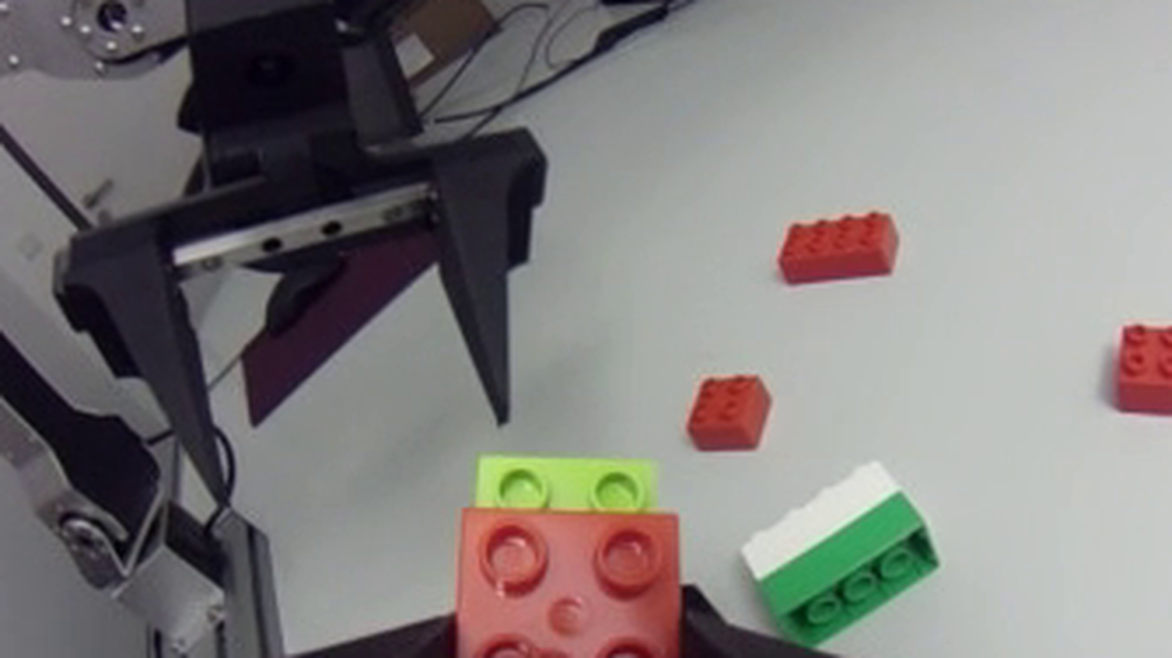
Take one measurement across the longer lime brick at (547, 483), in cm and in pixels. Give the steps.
True size ~ 3.1 cm
Endpoints: (477, 483), (655, 483)
Size in the image = 655 - 477 = 178 px
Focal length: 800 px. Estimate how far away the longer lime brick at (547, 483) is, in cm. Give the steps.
Distance from the camera = focal length * true size / size in the image = 800 * 3.1 / 178 = 13.9 cm
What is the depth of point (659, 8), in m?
0.945
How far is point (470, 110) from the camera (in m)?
1.129
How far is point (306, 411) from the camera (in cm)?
70.3
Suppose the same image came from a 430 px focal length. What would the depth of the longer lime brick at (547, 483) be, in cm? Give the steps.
Distance from the camera = focal length * true size / size in the image = 430 * 3.1 / 178 = 7.5 cm
